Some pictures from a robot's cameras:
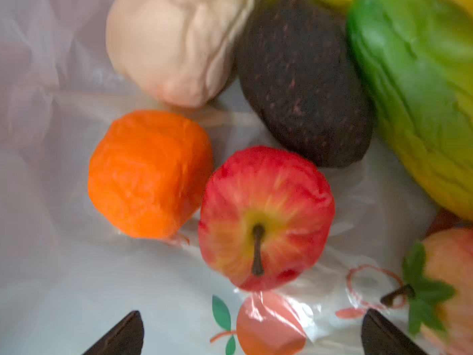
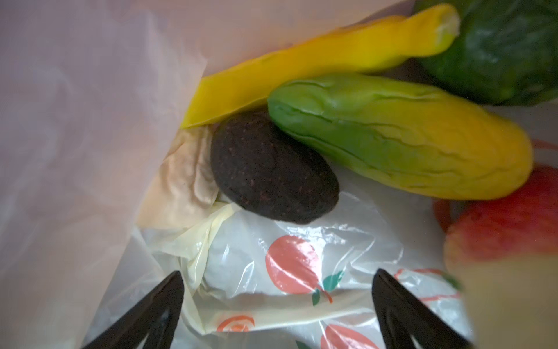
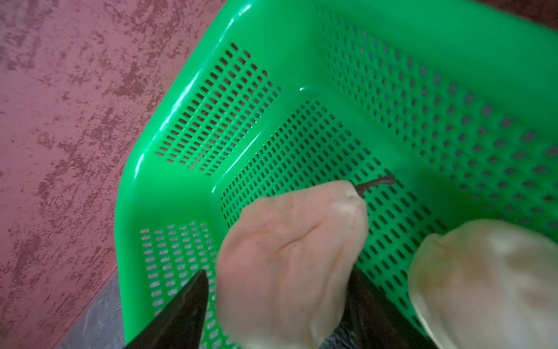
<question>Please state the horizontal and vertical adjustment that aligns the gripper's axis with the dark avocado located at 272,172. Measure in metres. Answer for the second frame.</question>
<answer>Left 0.001 metres, then up 0.038 metres.</answer>
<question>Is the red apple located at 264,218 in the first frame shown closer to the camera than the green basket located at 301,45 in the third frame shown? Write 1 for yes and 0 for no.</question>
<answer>1</answer>
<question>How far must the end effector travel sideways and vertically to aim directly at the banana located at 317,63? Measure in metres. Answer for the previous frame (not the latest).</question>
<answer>Right 0.025 metres, then up 0.088 metres.</answer>
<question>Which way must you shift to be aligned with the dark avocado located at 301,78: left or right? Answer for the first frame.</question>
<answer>Right.</answer>
